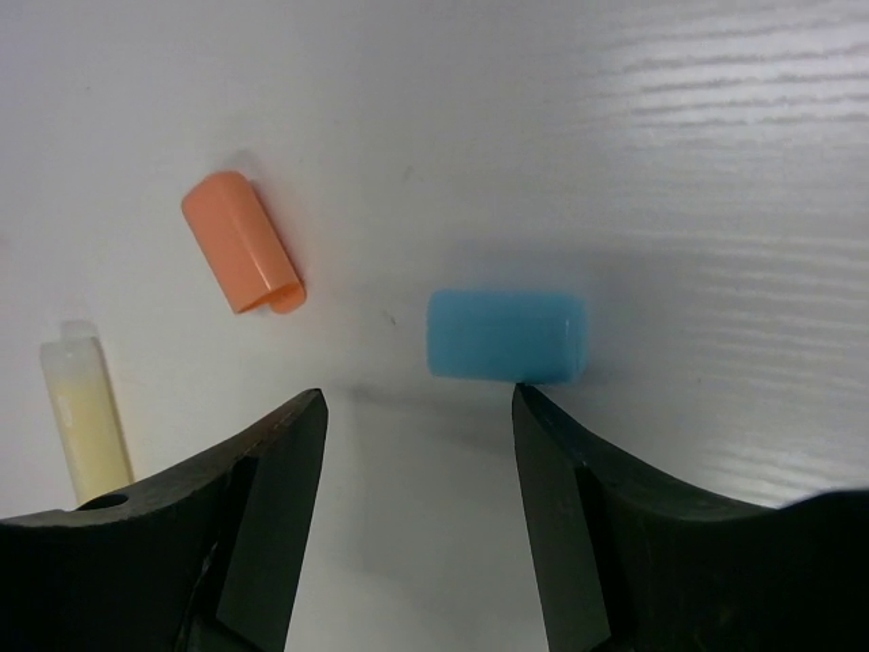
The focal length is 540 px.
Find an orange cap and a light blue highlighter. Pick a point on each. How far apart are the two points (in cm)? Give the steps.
Orange cap: pixel (222, 209), depth ≈ 15.9 cm
Light blue highlighter: pixel (486, 336), depth ≈ 14.9 cm
Difference across the image ≈ 8.6 cm
Depth difference = 15.9 − 14.9 = 1.0 cm
Distance = √(difference across the image² + depth difference²) = √(8.6² + 1.0²) = 8.7 cm
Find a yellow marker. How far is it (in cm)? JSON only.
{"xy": [76, 379], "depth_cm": 20.8}
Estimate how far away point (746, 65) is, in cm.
12.1
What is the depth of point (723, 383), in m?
0.137
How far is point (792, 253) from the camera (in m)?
0.125
